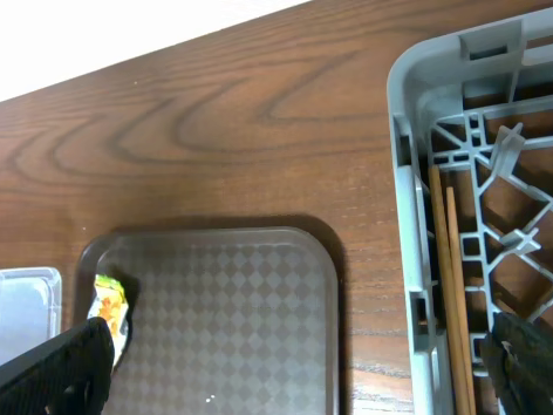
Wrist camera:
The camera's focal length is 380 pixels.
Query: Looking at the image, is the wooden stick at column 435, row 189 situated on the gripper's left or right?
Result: right
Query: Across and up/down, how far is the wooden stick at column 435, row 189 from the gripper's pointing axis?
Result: 4.0 inches to the right; 1.1 inches down
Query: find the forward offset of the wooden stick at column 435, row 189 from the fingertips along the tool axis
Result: 7.2 inches
